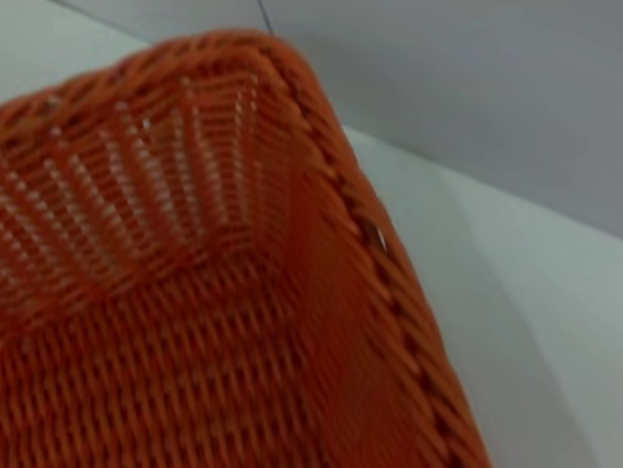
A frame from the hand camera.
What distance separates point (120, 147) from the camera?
338 mm

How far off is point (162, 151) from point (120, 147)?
16 mm

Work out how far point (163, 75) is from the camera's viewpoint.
323 mm

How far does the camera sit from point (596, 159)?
322 mm

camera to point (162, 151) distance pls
345 mm

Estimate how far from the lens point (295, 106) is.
306 mm

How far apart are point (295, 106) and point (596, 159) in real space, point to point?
108 mm

